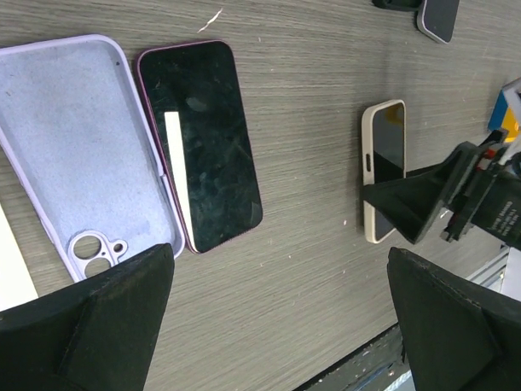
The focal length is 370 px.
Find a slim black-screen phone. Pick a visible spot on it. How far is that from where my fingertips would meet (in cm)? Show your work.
Where the fingertips would meet: at (277, 251), depth ≈ 14.9 cm
Slim black-screen phone: at (186, 72), depth ≈ 24.3 cm
Ahead = object depth − fingertip depth = 24.3 − 14.9 = 9.4 cm
Right of the fingertips ≈ -6.2 cm
Down from the fingertips ≈ -10.6 cm
Straight-line distance = √(ahead² + right² + down²) = √(9.4² + (-6.2)² + (-10.6)²) = 15.5 cm
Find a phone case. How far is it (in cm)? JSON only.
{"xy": [53, 87], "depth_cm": 20.0}
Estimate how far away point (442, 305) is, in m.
0.10
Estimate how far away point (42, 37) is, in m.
0.19
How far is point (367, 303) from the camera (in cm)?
47.9
